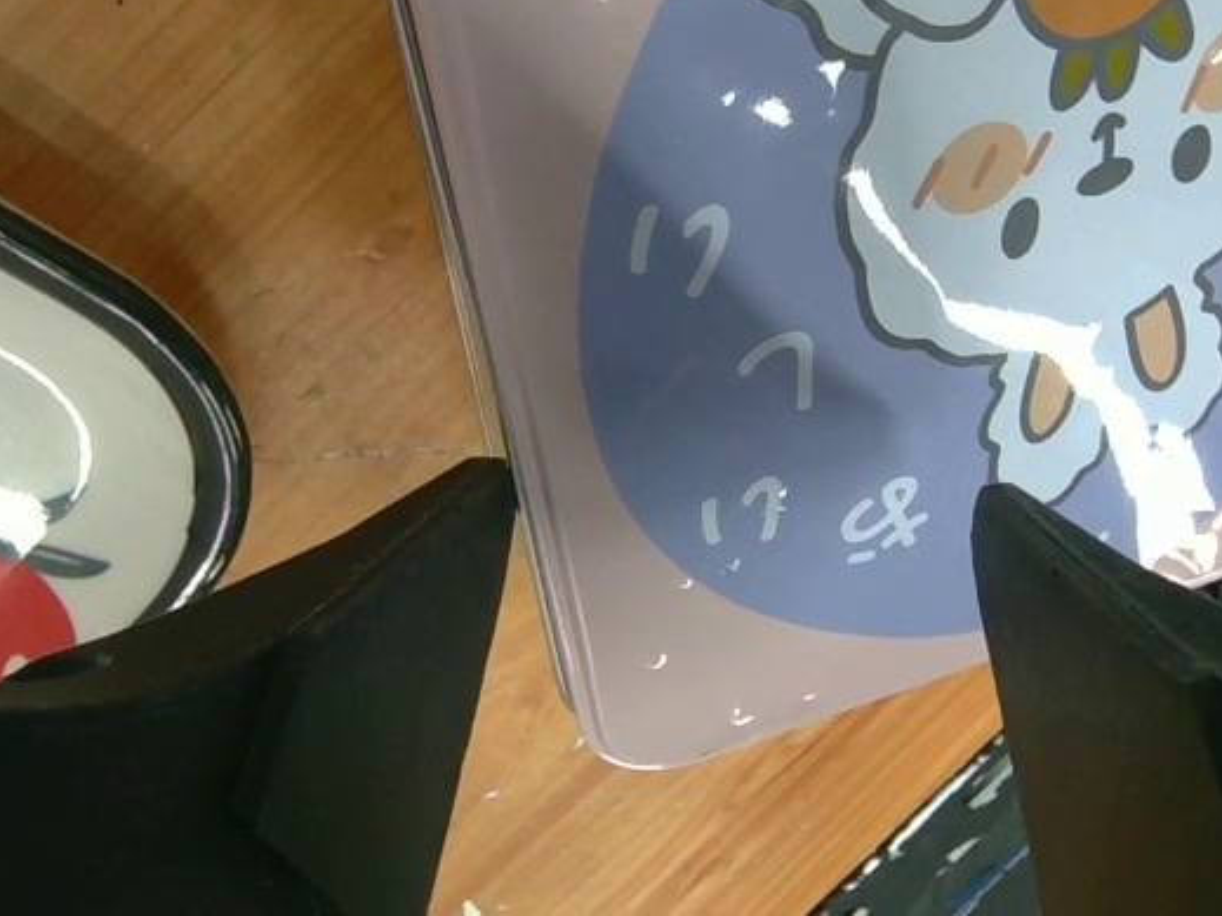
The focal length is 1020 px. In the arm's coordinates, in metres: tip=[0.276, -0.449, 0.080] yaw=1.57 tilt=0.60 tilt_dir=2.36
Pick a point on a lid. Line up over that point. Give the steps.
Lid: pixel (950, 208)
Spot straight below the gripper: (732, 480)
Offset right in the picture ≈ 0.031 m
Offset up in the picture ≈ 0.039 m
Picture right, in the arm's axes = (cos(yaw), sin(yaw)) = (cos(1.57), sin(1.57)) = (0.001, 1.000)
Picture up, in the arm's axes = (-sin(yaw), cos(yaw)) = (-1.000, 0.001)
Move = offset right × picture right + offset up × picture up = 0.031 × (0.001, 1.000) + 0.039 × (-1.000, 0.001) = (-0.039, 0.031) m
Target = tip + move = (0.276, -0.449) + (-0.039, 0.031) = (0.237, -0.418) m
Length of the move = √((-0.039)² + 0.031²) = 0.050 m
Lined up before moving (within 0.02 m)? 0.050 ≥ 0.02, so no
